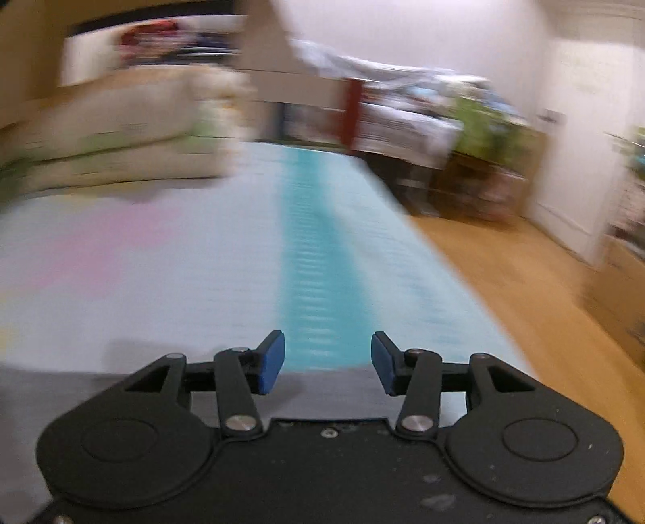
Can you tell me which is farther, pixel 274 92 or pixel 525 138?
pixel 525 138

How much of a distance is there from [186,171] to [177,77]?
8.54 inches

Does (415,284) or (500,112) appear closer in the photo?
(415,284)

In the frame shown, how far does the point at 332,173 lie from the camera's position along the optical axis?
2.491 ft

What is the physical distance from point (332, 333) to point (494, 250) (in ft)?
5.014

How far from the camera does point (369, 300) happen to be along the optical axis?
336 mm

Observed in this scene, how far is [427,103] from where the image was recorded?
130.6 cm

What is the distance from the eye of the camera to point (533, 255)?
1578 mm

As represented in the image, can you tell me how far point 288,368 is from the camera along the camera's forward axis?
241 millimetres

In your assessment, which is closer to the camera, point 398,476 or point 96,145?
point 398,476

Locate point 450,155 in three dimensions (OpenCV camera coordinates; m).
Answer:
(0.657, -0.636, 1.494)

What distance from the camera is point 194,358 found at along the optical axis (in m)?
0.232

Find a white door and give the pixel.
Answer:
[581,133]

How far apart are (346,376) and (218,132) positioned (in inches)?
22.47

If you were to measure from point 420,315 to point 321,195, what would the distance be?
0.367 m

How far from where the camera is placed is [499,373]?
0.076 metres

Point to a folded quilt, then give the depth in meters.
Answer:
(120, 133), 0.494 meters

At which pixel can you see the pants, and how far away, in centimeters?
(331,393), 22.5 centimeters

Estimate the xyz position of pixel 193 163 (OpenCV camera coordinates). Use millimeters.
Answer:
(-302, -234, 581)

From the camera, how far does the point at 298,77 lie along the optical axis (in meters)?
0.863
